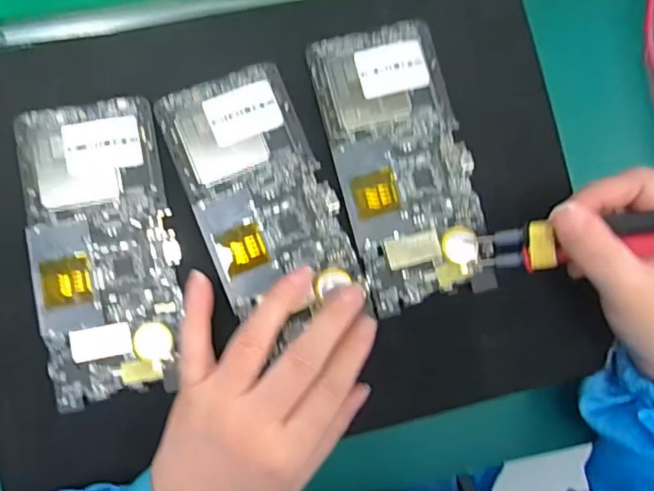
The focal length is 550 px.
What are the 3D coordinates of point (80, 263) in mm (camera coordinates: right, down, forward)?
(-129, 9, 277)

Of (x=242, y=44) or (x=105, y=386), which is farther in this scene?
(x=242, y=44)

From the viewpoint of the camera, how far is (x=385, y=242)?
30.6 cm

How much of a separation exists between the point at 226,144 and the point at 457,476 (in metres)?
0.357

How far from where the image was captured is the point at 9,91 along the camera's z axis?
27.9 cm

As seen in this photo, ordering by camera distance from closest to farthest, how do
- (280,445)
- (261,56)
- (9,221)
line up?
(280,445), (9,221), (261,56)

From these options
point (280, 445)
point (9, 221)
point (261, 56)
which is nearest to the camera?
point (280, 445)

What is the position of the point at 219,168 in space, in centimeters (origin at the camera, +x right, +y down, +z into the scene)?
(-5.9, -4.3, 29.5)

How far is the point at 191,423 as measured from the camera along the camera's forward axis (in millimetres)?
259

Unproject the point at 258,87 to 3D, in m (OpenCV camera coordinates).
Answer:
(-0.039, -0.088, 0.301)

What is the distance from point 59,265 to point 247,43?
16.0cm

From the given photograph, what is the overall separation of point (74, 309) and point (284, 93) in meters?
0.162

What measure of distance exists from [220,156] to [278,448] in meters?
0.152

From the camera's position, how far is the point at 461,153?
316mm

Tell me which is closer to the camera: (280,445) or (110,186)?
(280,445)

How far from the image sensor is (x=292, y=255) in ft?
0.978

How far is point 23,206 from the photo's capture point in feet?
0.909

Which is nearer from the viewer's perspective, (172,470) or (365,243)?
(172,470)

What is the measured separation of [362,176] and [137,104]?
0.130 metres

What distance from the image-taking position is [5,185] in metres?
0.278

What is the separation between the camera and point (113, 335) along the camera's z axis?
27.7 centimetres

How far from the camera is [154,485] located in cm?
26.8

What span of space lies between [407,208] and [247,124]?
10.0cm
